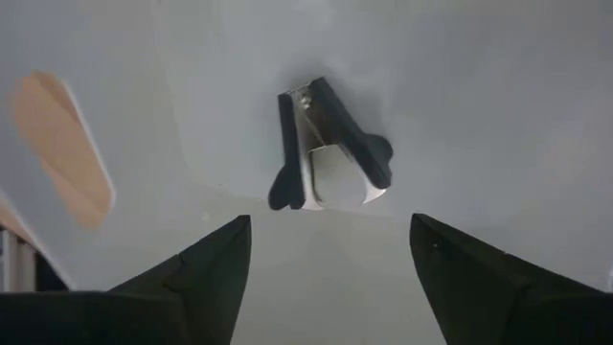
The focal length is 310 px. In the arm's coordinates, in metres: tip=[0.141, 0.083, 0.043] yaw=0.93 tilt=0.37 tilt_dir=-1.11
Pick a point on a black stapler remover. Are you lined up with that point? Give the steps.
Black stapler remover: pixel (320, 126)
Going straight down, the gripper lands at: (342, 170)
Error right in the picture ≈ -0.011 m
Error up in the picture ≈ 0.018 m
Picture right, in the arm's axes = (cos(yaw), sin(yaw)) = (cos(0.93), sin(0.93)) = (0.598, 0.802)
Picture up, in the arm's axes = (-sin(yaw), cos(yaw)) = (-0.802, 0.598)
Move = error right × picture right + error up × picture up = -0.011 × (0.598, 0.802) + 0.018 × (-0.802, 0.598) = (-0.021, 0.002) m
Goal = tip + move = (0.141, 0.083) + (-0.021, 0.002) = (0.120, 0.085) m
Distance to move = √((-0.021)² + 0.002²) = 0.021 m
Lined up (within 0.02 m)? 0.021 ≥ 0.02, so no
